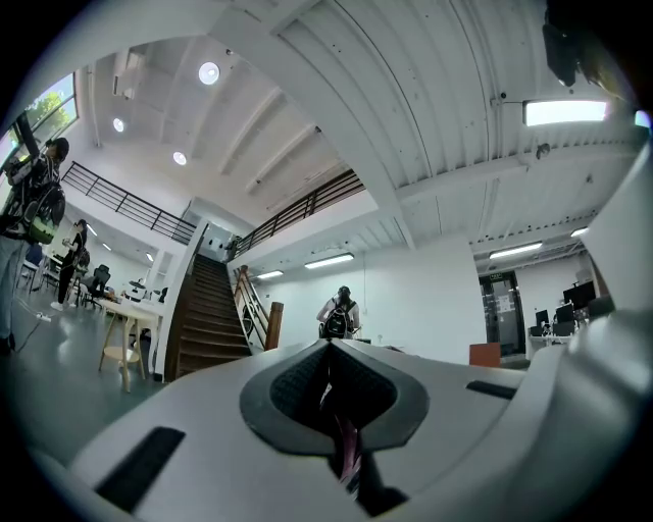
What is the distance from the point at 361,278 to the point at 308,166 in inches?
184.15

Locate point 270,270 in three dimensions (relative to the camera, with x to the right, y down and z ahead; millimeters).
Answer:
(-1846, 250, 4953)

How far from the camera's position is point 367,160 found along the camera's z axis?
1.229 metres

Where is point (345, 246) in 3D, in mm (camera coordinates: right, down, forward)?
(389, -353, 3173)

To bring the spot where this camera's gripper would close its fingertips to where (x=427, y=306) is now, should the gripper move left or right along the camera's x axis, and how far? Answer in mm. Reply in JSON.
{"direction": "right", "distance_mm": 1597}

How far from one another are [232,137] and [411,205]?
632.7 cm

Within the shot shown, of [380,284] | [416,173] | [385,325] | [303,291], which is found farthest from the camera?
[303,291]

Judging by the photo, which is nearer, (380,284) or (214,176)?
(380,284)

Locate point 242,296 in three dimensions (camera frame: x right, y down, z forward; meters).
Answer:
(-2.102, 0.826, 3.540)

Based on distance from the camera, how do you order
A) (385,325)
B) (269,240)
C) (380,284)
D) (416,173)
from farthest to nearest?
(269,240), (380,284), (385,325), (416,173)

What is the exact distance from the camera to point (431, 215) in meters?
2.062

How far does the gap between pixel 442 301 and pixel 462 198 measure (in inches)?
61.10

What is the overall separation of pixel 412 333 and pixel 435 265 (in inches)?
46.81

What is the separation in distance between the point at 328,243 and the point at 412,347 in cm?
242.7

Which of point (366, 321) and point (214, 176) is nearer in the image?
point (366, 321)

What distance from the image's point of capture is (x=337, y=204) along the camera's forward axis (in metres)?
2.334

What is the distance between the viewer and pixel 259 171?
18.303ft

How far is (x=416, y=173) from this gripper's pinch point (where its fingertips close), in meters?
2.041

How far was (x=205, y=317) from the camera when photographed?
2459 mm

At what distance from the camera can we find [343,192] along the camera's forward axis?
2.642 m

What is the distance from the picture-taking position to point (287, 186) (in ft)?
20.135

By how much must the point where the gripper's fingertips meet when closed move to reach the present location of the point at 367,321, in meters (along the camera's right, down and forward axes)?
(0.751, 1.028, 2.588)

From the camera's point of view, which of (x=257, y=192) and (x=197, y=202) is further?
(x=257, y=192)

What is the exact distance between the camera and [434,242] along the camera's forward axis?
7.936 ft

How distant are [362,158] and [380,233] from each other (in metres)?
1.646

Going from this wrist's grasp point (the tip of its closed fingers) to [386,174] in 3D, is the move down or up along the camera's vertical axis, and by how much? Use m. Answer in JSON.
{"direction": "up", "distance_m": 0.973}

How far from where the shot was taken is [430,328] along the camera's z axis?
202.3 centimetres
